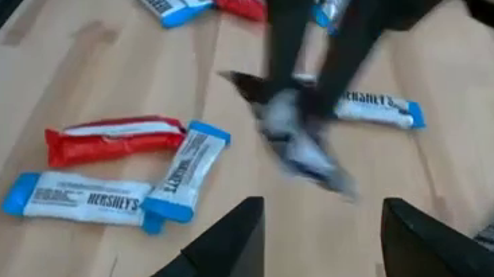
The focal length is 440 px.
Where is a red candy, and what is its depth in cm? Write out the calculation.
Location: (108, 139)
Edge pixels: (49, 148), (183, 128)
Apparent size = √((183 − 49)² + (148 − 128)²) = 135 px
Real size ≈ 9.1 cm
Distance = focal length × real size ÷ apparent size = 440 × 9.1 ÷ 135 = 29.7 cm
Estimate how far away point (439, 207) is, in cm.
34.0
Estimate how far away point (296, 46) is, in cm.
13.6
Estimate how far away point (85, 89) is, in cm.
35.3
